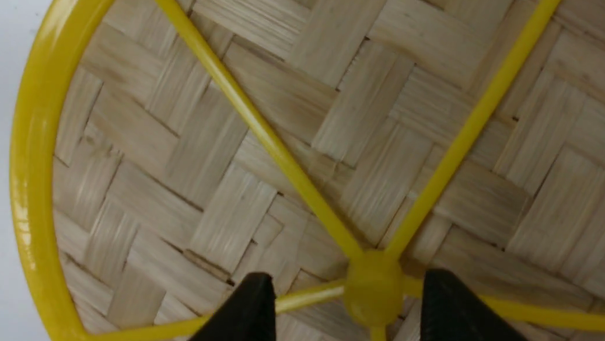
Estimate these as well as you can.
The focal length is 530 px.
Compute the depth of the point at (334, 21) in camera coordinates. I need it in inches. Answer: 5.3in
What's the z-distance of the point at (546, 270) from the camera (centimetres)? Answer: 13.8cm
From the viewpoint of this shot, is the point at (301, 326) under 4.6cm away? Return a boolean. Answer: false
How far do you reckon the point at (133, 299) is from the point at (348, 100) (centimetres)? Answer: 8.9cm
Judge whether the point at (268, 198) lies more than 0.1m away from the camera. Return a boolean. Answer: true
